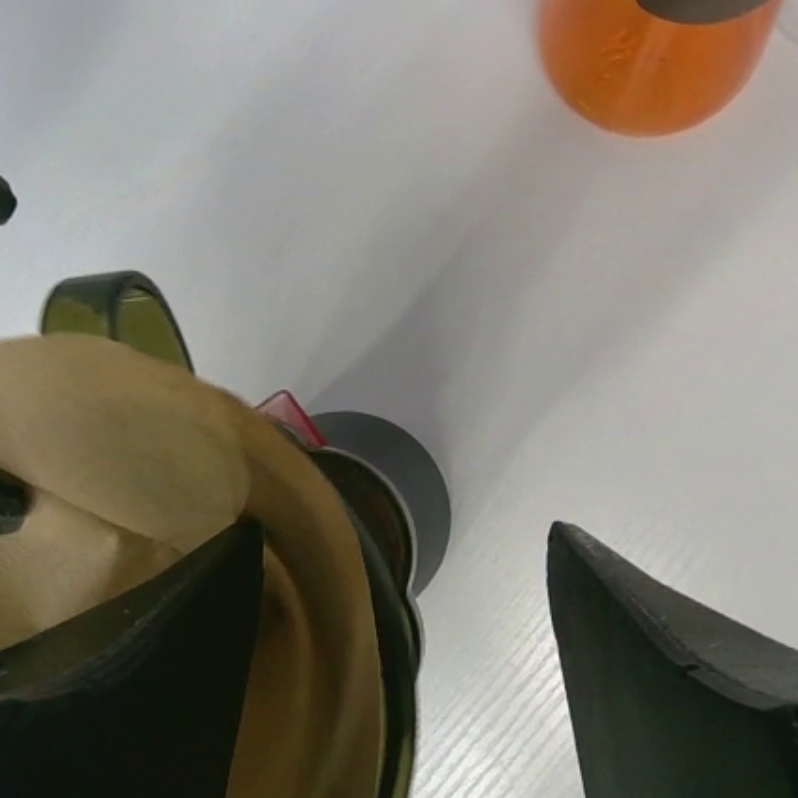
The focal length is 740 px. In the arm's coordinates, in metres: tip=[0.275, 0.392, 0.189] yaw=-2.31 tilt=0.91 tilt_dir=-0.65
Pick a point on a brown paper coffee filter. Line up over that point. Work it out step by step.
Brown paper coffee filter: at (134, 456)
Going straight down, the gripper lands at: (451, 501)
Error right in the image ≈ -0.040 m
Error up in the image ≈ 0.017 m
Image right, in the arm's axes = (cos(yaw), sin(yaw)) = (cos(-2.31), sin(-2.31)) = (-0.674, -0.739)
Image up, in the arm's axes = (-sin(yaw), cos(yaw)) = (0.739, -0.674)
Move = error right × image right + error up × image up = -0.040 × (-0.674, -0.739) + 0.017 × (0.739, -0.674) = (0.040, 0.018) m
Goal = tip + move = (0.275, 0.392) + (0.040, 0.018) = (0.315, 0.410) m
Length of the move = √(0.040² + 0.018²) = 0.044 m
Lined up already (within 0.02 m)? 0.044 ≥ 0.02, so no
